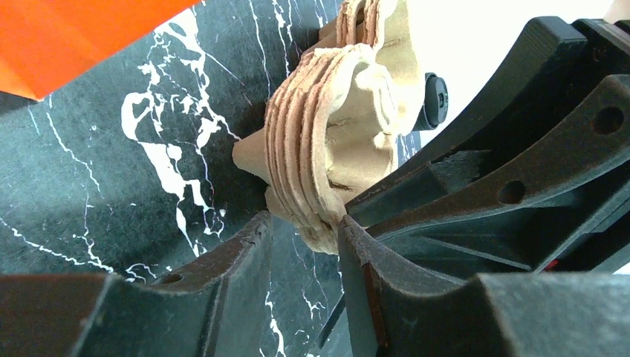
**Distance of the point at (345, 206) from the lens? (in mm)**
165mm

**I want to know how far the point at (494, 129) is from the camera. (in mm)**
129mm

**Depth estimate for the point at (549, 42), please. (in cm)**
10.9cm

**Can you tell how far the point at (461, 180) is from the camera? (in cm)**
14.1cm

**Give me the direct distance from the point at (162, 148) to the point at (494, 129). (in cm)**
14.3cm

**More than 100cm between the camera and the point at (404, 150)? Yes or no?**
no

